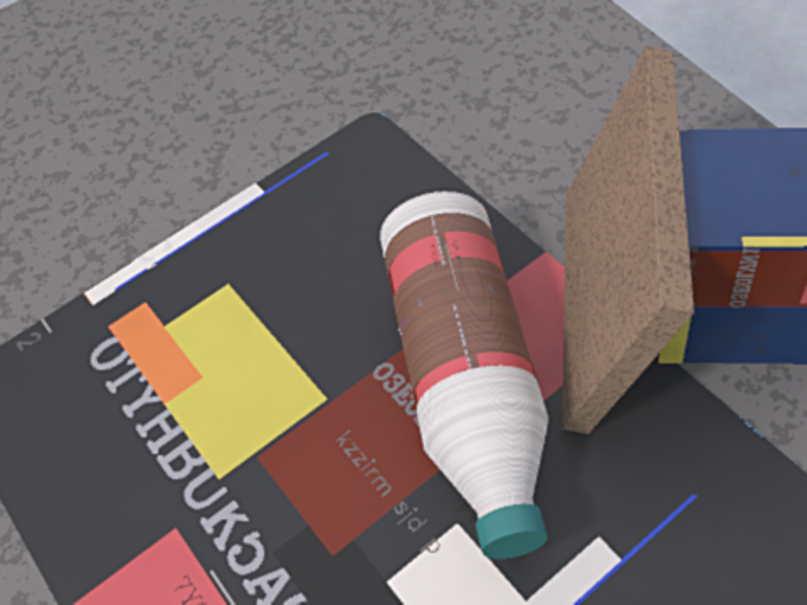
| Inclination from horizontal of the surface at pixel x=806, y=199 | 0 degrees |
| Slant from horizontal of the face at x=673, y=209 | 20 degrees |
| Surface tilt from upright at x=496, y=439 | 63 degrees |
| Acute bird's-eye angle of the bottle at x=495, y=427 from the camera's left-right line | 80 degrees |
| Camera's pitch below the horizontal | 54 degrees |
